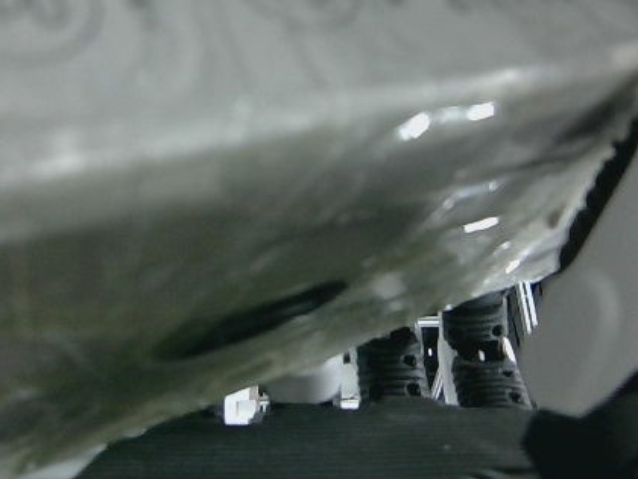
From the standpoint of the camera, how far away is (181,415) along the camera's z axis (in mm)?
129

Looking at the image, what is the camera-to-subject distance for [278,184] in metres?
0.071

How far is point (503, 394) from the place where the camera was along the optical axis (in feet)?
0.584

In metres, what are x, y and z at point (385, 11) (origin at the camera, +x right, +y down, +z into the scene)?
(0.007, -0.024, 0.073)

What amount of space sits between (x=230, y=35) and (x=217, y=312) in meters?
0.045

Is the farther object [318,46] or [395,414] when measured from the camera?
[395,414]

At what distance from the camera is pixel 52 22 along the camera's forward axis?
0.063m

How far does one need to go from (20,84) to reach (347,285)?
60mm

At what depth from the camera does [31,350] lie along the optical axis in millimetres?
90

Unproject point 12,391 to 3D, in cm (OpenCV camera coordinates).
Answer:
(-4.3, 2.1, 10.0)

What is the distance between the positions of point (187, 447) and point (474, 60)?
2.66 inches

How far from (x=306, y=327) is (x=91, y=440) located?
4.8 centimetres

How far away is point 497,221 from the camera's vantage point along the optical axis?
110 mm

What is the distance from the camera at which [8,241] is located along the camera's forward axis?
64mm

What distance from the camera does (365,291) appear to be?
114 mm

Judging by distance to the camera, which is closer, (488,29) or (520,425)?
(488,29)

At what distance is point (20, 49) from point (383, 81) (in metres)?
0.034

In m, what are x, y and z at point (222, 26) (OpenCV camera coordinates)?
(-0.009, -0.021, 0.068)

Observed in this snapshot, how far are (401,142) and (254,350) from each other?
0.057m

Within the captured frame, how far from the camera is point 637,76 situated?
0.266ft
